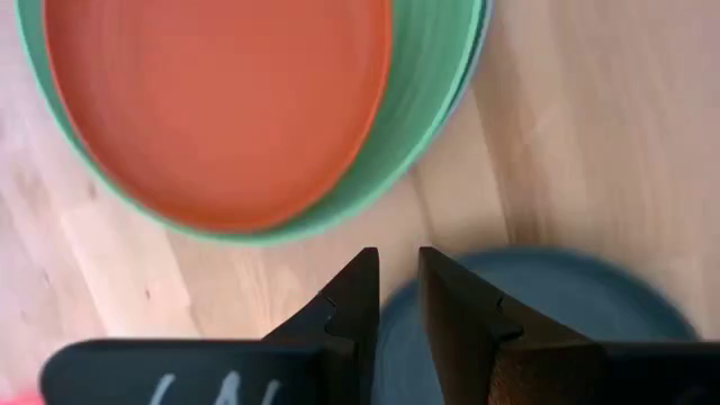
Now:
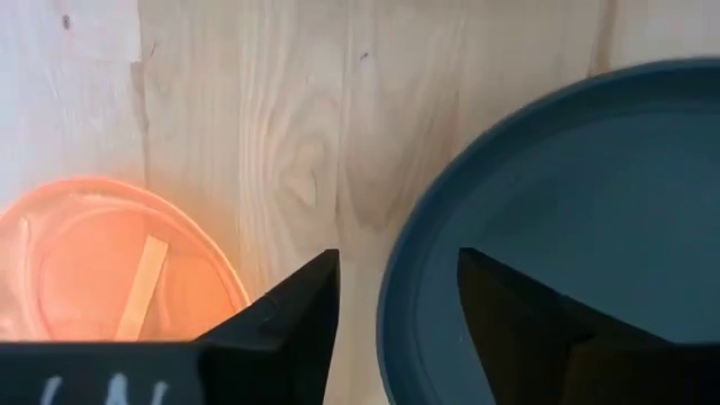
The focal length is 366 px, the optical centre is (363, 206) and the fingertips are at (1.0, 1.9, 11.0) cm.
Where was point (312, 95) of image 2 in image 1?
[288, 297]
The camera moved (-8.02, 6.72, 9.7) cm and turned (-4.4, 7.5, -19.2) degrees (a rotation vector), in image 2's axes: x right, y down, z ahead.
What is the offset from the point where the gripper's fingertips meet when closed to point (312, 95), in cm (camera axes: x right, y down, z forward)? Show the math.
Same point in image 1: (288, 297)
Lens distortion: small
With the camera's turn undone = (288, 297) rotated by (4.4, -7.5, 19.2) degrees = (216, 233)
Shift in y = 233 - 95 = 138 px
Pixels from centre = 233 - 206 = 27 px
Depth = (focal length * move down - pixels from centre * move ahead) / shift = (366 * 6.72 - 27 * 9.7) / 138 = (2459.52 - 261.9) / 138 = 2197.62 / 138 = 15.9 cm
Right of the camera = (x - centre x) * depth / focal length = (312 - 363) * 15.9 / 366 = -2.2 cm
Down from the camera = (y - centre y) * depth / focal length = (95 - 206) * 15.9 / 366 = -4.8 cm
From the fingertips = (right, down, depth) - fingertips = (-2.2, -4.8, 15.9) - (1.0, 1.9, 11.0) = (-3.2, -6.7, 4.9) cm
Would closing now pinch that exact spot? no
